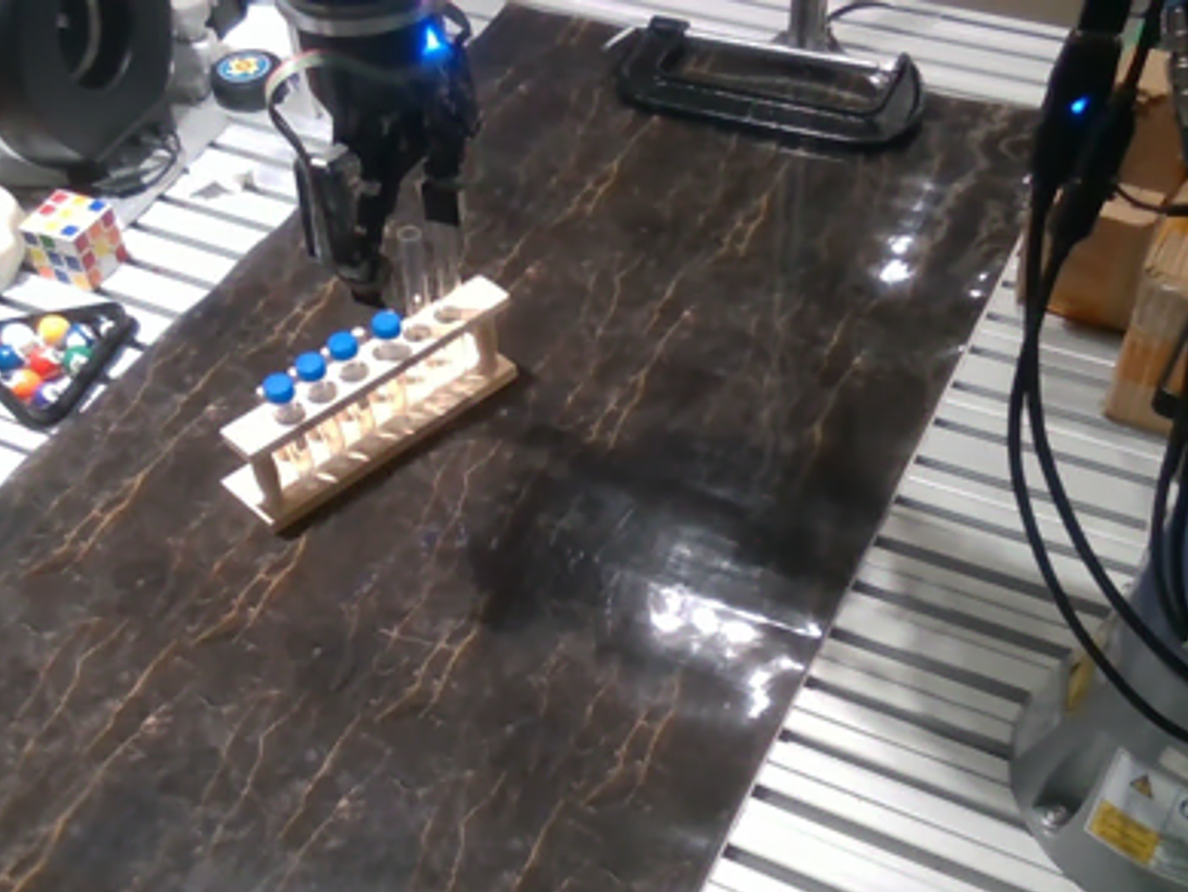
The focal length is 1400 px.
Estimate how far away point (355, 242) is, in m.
0.768
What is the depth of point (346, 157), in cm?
73.9
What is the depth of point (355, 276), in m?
0.784
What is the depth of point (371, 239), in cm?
77.1
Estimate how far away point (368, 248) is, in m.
0.770
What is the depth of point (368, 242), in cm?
76.9
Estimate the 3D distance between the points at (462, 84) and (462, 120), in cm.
2.4
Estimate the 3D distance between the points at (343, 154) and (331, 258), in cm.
5.5
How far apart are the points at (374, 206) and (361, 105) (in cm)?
5.8
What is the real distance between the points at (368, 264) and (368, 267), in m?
0.002
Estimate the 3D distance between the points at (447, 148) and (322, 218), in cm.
10.3
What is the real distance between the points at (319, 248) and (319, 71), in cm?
9.2
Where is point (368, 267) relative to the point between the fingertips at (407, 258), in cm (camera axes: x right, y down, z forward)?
-1.5, 1.6, -5.2
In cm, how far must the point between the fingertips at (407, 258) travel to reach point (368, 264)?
5.8
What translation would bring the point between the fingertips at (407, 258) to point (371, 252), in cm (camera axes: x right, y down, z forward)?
-1.2, 1.0, -6.3
